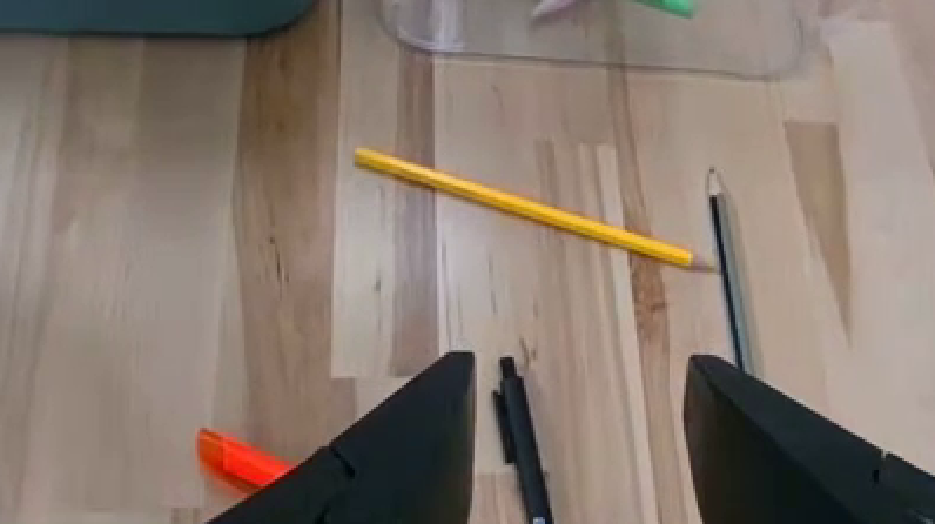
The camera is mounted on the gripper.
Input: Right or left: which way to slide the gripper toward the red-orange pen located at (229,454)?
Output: left
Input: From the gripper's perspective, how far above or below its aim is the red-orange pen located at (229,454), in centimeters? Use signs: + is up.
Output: -11.1
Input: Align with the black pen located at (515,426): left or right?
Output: left
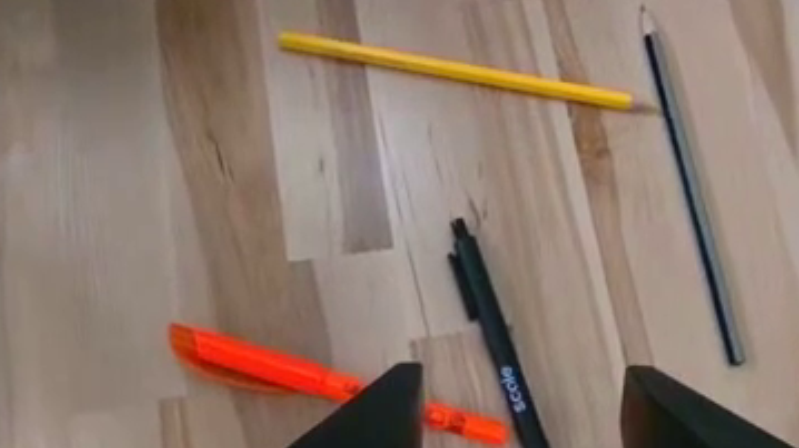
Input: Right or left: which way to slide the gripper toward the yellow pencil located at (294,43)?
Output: left
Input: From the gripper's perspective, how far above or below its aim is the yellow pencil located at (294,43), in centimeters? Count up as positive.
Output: +4.3
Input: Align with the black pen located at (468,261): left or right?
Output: left
